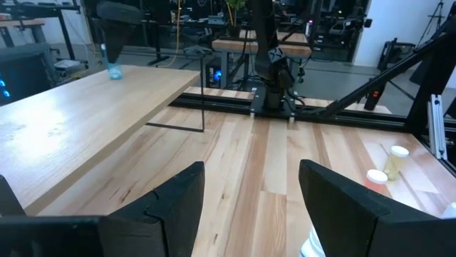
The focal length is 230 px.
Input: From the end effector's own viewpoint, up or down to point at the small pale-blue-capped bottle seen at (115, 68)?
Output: Up.
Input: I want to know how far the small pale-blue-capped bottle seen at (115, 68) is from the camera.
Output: 420 mm.
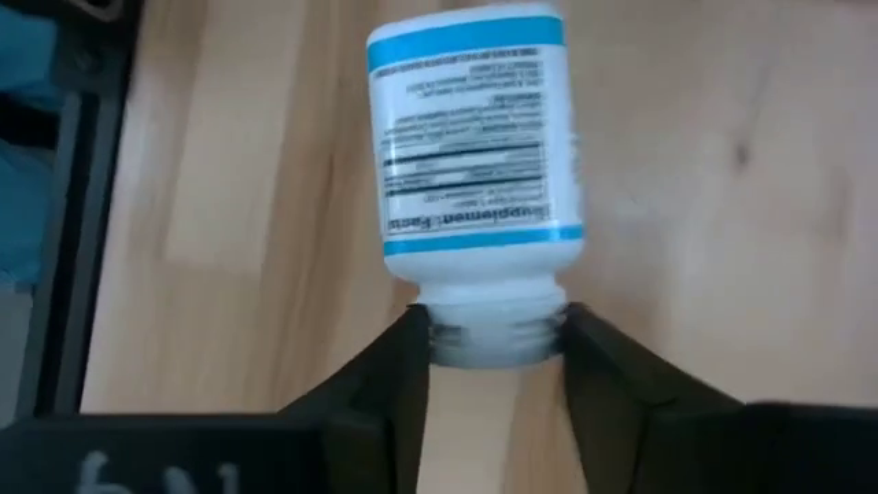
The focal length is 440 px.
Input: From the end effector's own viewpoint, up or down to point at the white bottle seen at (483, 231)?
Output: Up.
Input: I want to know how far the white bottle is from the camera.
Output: 99 mm.
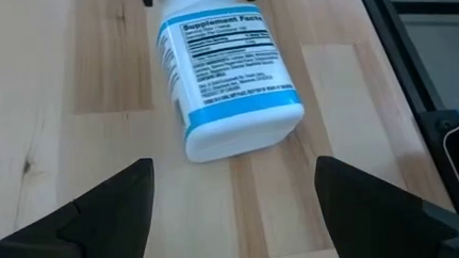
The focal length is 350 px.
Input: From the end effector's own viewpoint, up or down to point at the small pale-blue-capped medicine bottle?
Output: Up.
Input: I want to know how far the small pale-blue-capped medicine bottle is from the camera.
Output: 135 mm.
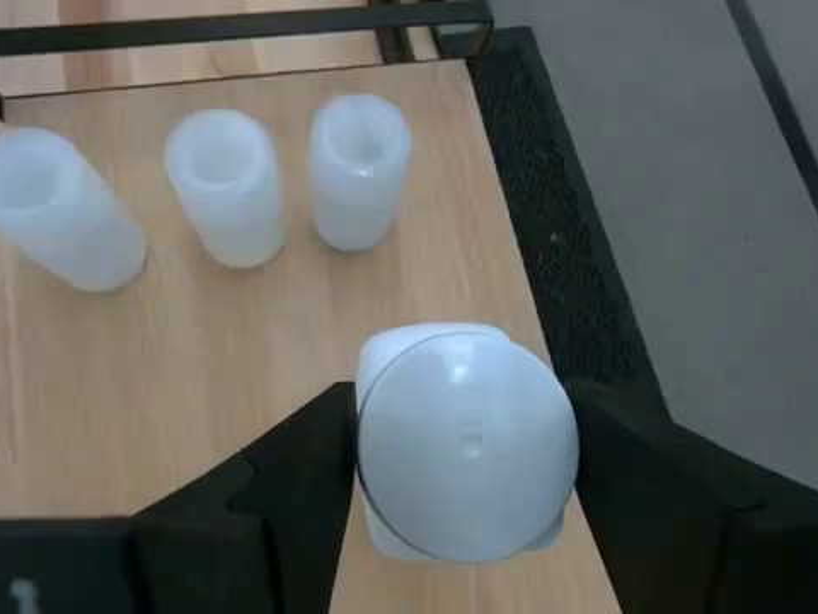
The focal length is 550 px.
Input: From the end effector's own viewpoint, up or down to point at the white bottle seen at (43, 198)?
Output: Up.
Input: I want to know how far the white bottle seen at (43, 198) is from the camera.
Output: 152 mm.
